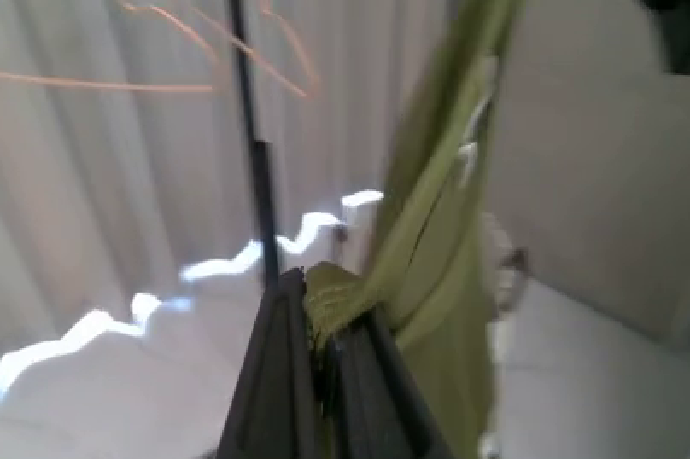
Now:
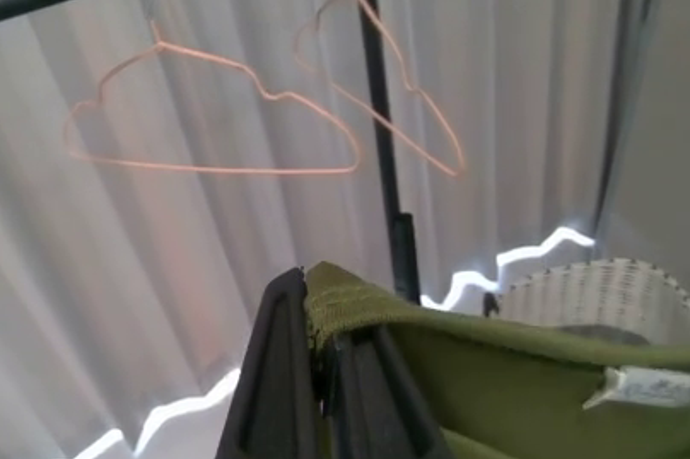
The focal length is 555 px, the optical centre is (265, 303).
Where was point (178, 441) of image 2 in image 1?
[40, 386]
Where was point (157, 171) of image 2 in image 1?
[3, 95]
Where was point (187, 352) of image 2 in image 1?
[43, 293]
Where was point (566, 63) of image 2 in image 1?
[405, 16]
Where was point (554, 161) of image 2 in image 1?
[394, 109]
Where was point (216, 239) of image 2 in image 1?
[71, 173]
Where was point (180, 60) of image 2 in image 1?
out of view
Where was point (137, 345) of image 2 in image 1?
out of view
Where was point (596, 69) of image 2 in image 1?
[431, 23]
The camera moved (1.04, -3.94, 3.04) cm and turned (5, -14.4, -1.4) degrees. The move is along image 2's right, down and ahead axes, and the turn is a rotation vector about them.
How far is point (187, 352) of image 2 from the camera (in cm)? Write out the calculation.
In image 1: (43, 293)
Lens distortion: small
Corrected for the turn = (43, 293) rotated by (-5, 14.4, 1.4) degrees = (192, 337)
Disparity in y = 337 - 352 = -15 px
Pixels from centre = 337 - 303 = 34 px
Depth = (focal length * move down - pixels from centre * move ahead) / disparity = (555 * (-3.94) - 34 * 3.04) / (-15) = (-2186.7 - 103.36) / (-15) = -2290.06 / (-15) = 152.7 cm
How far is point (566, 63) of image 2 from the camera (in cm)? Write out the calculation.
In image 1: (405, 16)
Lens distortion: small
Corrected for the turn = (405, 16) rotated by (-5, 14.4, 1.4) degrees = (564, 55)
Disparity in y = 55 - 63 = -8 px, too small to triangulate
Depth by eye: about 148.5 cm
